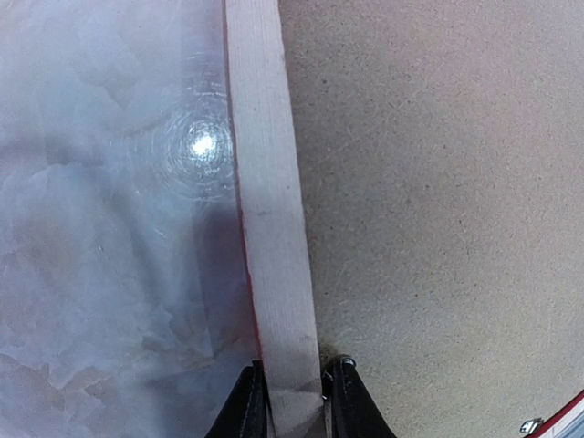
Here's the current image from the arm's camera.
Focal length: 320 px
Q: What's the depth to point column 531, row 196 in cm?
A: 11.2
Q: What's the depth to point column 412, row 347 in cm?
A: 10.2
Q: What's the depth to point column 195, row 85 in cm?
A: 9.4
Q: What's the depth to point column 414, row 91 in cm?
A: 10.2
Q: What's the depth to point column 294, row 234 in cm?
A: 8.5
